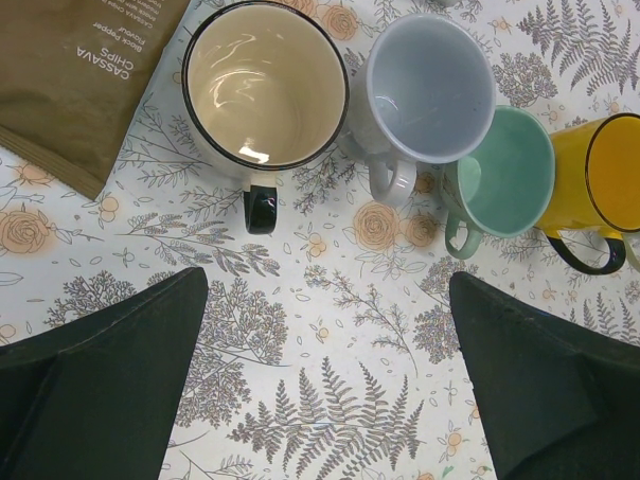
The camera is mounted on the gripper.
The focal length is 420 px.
Someone who gets it right says the white mug located at (422,90) is on which side of the gripper in the camera view, right or left?
Answer:
right
Is the white mug located at (422,90)'s pixel column index in the image higher than the cream mug located at (265,80)'s?
Answer:
yes
